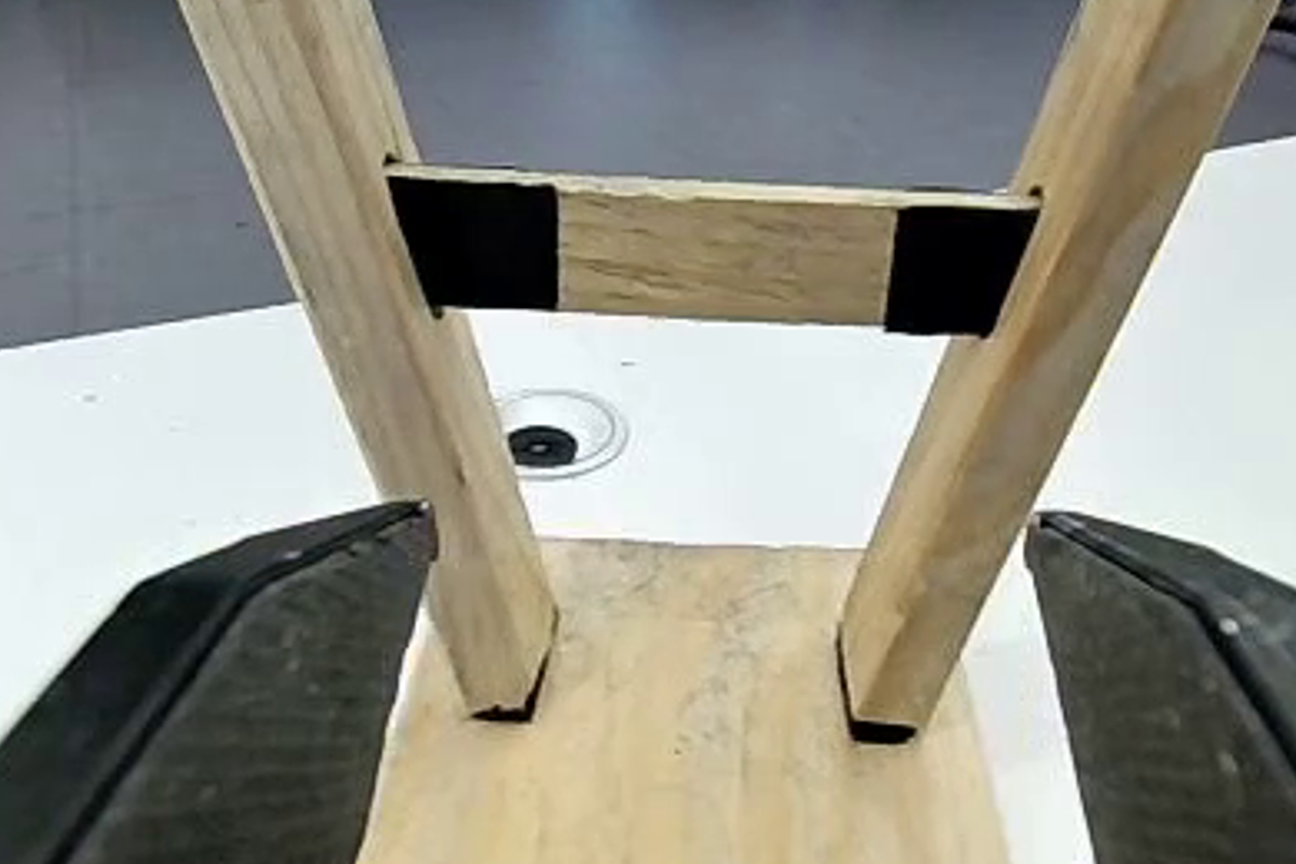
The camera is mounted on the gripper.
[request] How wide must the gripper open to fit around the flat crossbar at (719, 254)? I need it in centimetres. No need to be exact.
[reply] about 2 centimetres
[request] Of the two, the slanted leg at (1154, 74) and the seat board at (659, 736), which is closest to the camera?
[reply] the slanted leg
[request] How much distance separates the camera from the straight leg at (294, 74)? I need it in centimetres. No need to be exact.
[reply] about 14 centimetres
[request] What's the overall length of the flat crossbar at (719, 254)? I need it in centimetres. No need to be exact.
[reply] about 10 centimetres
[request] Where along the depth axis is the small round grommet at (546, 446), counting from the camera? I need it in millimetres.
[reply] about 358 millimetres
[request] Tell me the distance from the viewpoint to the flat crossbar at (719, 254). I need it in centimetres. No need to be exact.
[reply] about 17 centimetres
